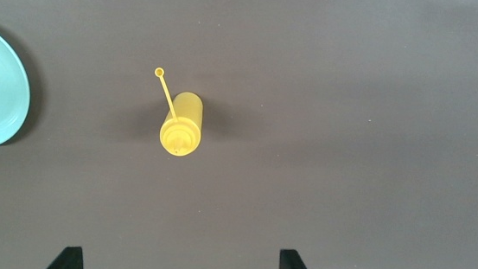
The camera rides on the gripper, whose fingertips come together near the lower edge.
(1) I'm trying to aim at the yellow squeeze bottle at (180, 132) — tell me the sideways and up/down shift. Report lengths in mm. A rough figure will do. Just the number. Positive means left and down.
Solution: 16, -38
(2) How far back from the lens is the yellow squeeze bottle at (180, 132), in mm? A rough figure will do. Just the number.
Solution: 372
